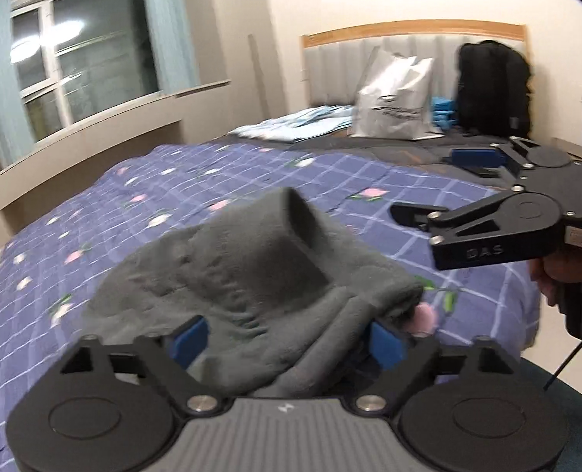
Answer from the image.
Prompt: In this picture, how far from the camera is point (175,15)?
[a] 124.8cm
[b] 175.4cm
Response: b

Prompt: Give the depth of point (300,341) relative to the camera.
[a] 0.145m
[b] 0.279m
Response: a

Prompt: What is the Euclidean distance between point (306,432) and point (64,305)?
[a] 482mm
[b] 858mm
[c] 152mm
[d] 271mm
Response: a

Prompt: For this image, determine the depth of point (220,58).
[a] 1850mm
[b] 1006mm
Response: a

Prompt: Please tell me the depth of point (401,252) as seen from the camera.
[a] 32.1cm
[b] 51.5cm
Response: a

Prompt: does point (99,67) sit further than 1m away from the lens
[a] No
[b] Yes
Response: b

